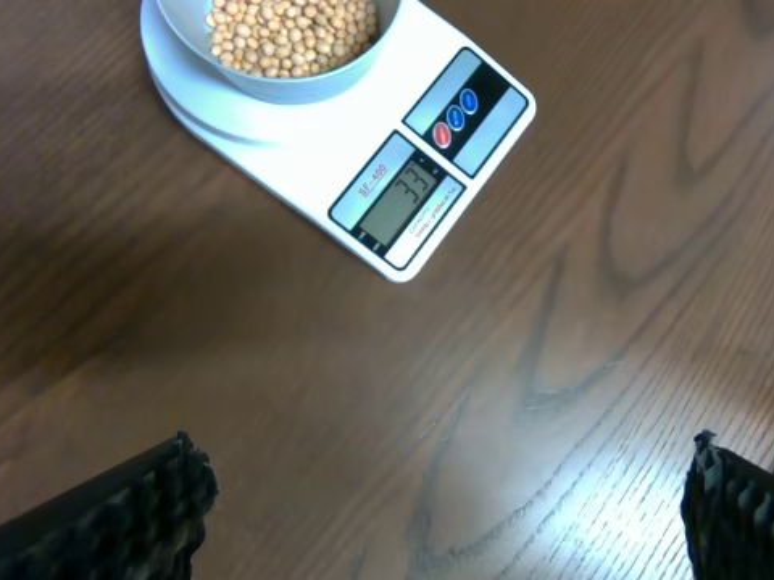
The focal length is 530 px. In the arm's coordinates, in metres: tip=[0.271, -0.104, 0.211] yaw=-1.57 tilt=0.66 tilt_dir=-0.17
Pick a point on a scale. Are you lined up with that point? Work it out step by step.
Scale: pixel (378, 158)
Where the gripper would land if lowered straight down: (399, 416)
Gap right in the picture ≈ -0.018 m
Gap up in the picture ≈ 0.150 m
Picture right, in the arm's axes = (cos(yaw), sin(yaw)) = (cos(-1.57), sin(-1.57)) = (0.001, -1.000)
Picture up, in the arm's axes = (-sin(yaw), cos(yaw)) = (1.000, 0.001)
Move = gap right × picture right + gap up × picture up = -0.018 × (0.001, -1.000) + 0.150 × (1.000, 0.001) = (0.150, 0.018) m
Target = tip + move = (0.271, -0.104) + (0.150, 0.018) = (0.421, -0.086) m
Distance to move = √(0.150² + 0.018²) = 0.151 m
Lined up (within 0.02 m)? 0.151 ≥ 0.02, so no
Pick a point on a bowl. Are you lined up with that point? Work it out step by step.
Bowl: pixel (284, 91)
Where the gripper would land if lowered straight down: (399, 416)
Gap right in the picture ≈ -0.065 m
Gap up in the picture ≈ 0.160 m
Picture right, in the arm's axes = (cos(yaw), sin(yaw)) = (cos(-1.57), sin(-1.57)) = (0.001, -1.000)
Picture up, in the arm's axes = (-sin(yaw), cos(yaw)) = (1.000, 0.001)
Move = gap right × picture right + gap up × picture up = -0.065 × (0.001, -1.000) + 0.160 × (1.000, 0.001) = (0.160, 0.065) m
Target = tip + move = (0.271, -0.104) + (0.160, 0.065) = (0.431, -0.039) m
Distance to move = √(0.160² + 0.065²) = 0.173 m
Lined up (within 0.02 m)? 0.173 ≥ 0.02, so no
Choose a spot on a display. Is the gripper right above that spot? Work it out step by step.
Display: pixel (410, 187)
Where the gripper would land if lowered straight down: (399, 416)
Gap right in the picture ≈ 0.002 m
Gap up in the picture ≈ 0.134 m
Picture right, in the arm's axes = (cos(yaw), sin(yaw)) = (cos(-1.57), sin(-1.57)) = (0.001, -1.000)
Picture up, in the arm's axes = (-sin(yaw), cos(yaw)) = (1.000, 0.001)
Move = gap right × picture right + gap up × picture up = 0.002 × (0.001, -1.000) + 0.134 × (1.000, 0.001) = (0.134, -0.002) m
Target = tip + move = (0.271, -0.104) + (0.134, -0.002) = (0.405, -0.106) m
Distance to move = √(0.134² + (-0.002)²) = 0.134 m
Lined up (within 0.02 m)? 0.134 ≥ 0.02, so no
